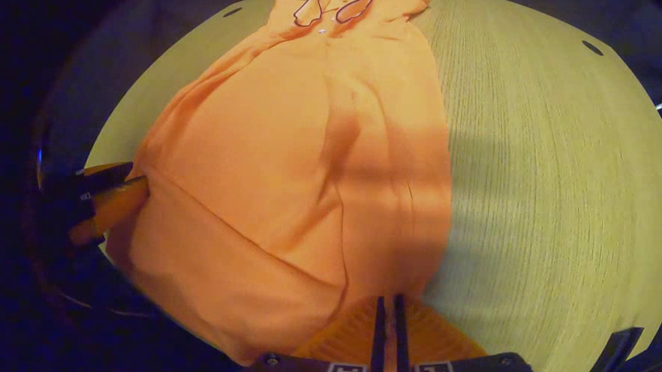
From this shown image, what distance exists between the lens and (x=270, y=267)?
14.6 cm

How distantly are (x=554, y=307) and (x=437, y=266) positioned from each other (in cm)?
9.6

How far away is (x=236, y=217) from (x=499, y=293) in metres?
0.185

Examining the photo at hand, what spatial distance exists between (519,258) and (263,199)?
0.176 m

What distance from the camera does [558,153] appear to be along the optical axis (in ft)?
0.417

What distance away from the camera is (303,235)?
0.485 ft

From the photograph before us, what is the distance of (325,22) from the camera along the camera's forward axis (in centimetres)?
26.4

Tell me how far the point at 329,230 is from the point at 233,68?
24.9 centimetres

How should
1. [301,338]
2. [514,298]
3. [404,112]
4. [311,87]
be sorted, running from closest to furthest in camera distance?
[514,298], [301,338], [404,112], [311,87]

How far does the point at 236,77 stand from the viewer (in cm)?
23.6

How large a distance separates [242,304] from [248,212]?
0.072 metres

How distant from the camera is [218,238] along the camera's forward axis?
6.45 inches

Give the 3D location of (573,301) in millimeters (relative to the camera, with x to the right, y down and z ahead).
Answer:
(160, 92, 82)

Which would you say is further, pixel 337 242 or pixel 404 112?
pixel 404 112

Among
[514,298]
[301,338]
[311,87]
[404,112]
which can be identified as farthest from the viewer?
[311,87]

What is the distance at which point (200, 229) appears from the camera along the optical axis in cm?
17.0

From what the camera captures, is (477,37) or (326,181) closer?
(326,181)

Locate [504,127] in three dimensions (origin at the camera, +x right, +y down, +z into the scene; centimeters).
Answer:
(13.2, -5.6, 14.8)

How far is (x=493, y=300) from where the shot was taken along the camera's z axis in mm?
104

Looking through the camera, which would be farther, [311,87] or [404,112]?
[311,87]

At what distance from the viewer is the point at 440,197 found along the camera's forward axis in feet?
0.452

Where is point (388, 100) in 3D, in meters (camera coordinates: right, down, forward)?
(0.042, -0.077, 0.175)

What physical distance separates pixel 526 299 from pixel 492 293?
2.7 cm
